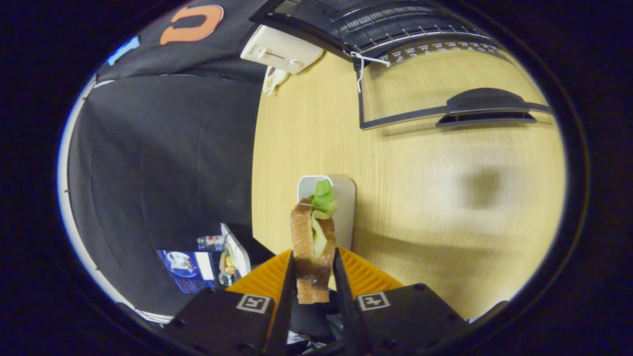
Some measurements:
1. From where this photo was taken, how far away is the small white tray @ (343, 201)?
7.7 inches
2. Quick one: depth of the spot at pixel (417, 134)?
6.3 inches
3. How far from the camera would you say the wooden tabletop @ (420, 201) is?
6.1 inches
